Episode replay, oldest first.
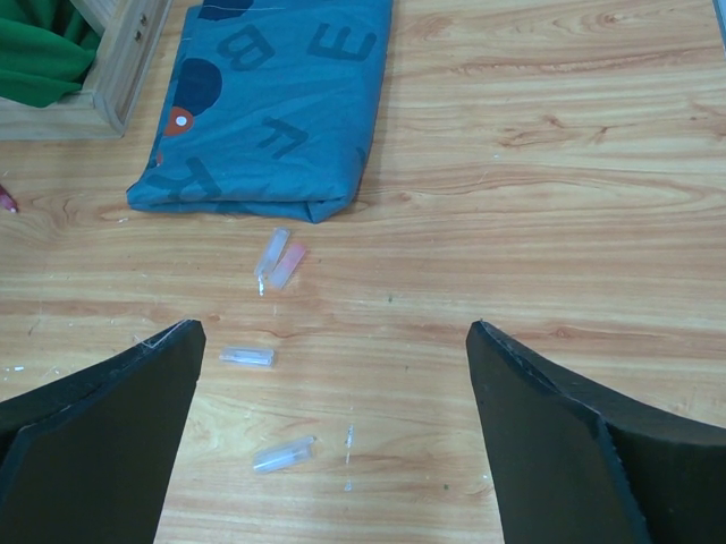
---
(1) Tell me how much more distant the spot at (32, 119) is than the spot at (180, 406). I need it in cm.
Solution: 34 cm
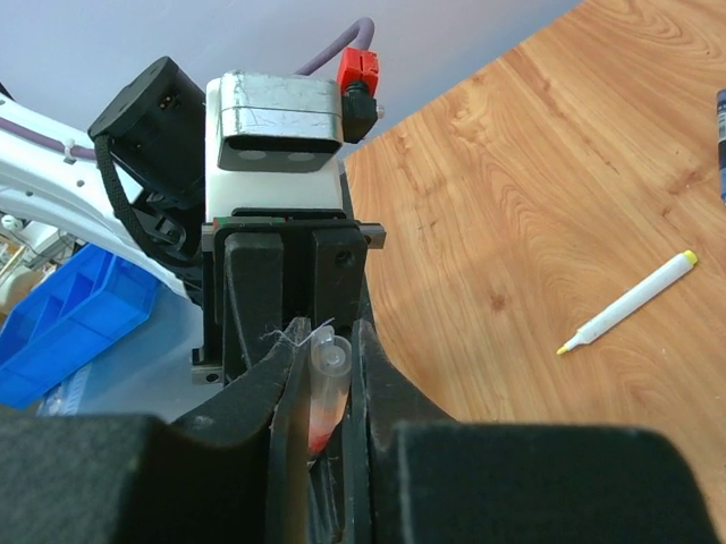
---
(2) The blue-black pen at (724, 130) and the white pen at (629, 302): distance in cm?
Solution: 15 cm
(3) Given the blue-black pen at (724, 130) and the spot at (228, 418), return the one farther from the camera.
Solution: the blue-black pen at (724, 130)
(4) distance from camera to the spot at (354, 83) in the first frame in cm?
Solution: 42 cm
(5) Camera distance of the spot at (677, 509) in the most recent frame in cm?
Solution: 3 cm
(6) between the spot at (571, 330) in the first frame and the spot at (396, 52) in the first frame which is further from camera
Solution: the spot at (396, 52) in the first frame
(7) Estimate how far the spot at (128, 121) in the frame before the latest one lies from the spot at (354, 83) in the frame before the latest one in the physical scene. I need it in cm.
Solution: 24 cm
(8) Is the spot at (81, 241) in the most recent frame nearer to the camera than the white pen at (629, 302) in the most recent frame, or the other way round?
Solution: the white pen at (629, 302) in the most recent frame
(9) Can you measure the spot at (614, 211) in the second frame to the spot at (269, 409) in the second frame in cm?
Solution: 37 cm
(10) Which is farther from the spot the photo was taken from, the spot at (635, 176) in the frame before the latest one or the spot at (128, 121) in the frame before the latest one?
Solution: the spot at (128, 121) in the frame before the latest one
